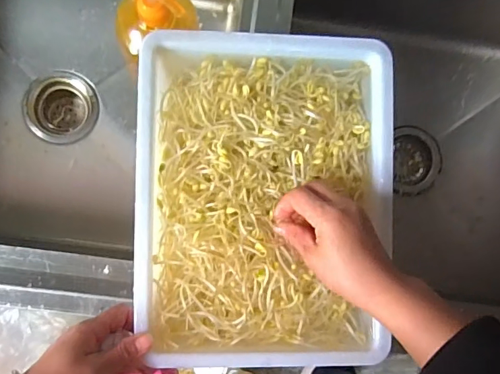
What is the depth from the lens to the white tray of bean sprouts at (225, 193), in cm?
44.1
